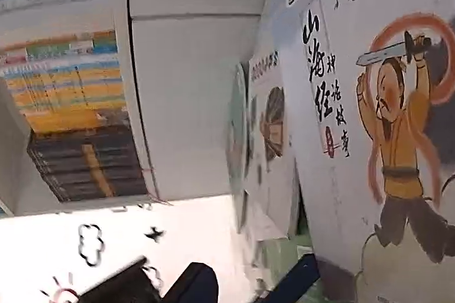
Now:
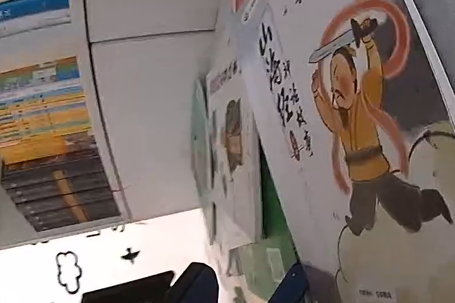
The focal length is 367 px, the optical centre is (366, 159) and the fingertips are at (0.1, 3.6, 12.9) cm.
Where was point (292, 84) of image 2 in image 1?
[335, 80]
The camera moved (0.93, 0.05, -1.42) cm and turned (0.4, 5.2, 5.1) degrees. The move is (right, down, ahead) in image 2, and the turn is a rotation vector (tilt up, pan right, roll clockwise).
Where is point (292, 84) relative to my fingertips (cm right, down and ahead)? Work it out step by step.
In image 1: (335, 80)
Lens distortion: too large to triangulate
Estimated depth ~ 18.7 cm
Right of the camera ~ -3.9 cm
Down from the camera ~ -3.9 cm
Offset = (right, down, depth) - fingertips = (-3.9, -3.9, 18.7) - (0.1, 3.6, 12.9) = (-4.0, -7.5, 5.8) cm
Between the fingers? no
